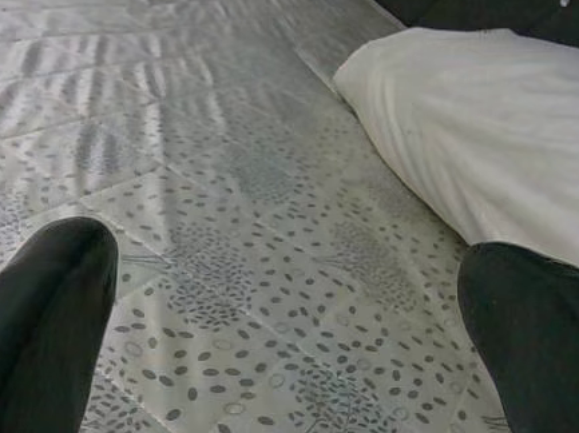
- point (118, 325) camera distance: 318 mm.
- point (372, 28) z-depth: 1117 mm.
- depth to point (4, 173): 407 mm.
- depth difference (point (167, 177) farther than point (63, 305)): 394 mm.
